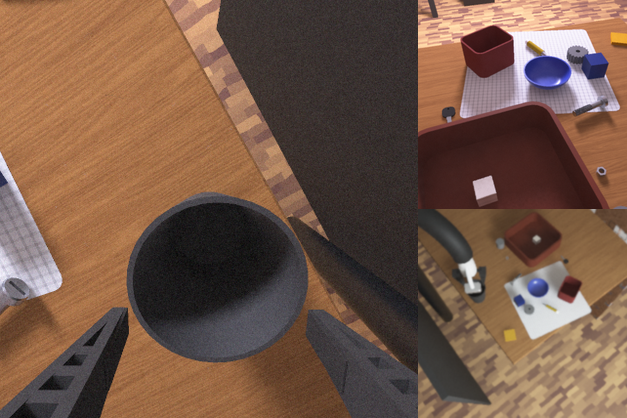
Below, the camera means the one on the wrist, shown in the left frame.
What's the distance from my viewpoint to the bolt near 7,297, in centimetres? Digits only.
21.2

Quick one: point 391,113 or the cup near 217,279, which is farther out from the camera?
point 391,113

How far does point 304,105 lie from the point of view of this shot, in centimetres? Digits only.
66.6

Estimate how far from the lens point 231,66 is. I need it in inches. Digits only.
39.7

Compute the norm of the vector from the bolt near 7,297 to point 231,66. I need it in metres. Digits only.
0.999

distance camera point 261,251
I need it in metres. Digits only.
0.193

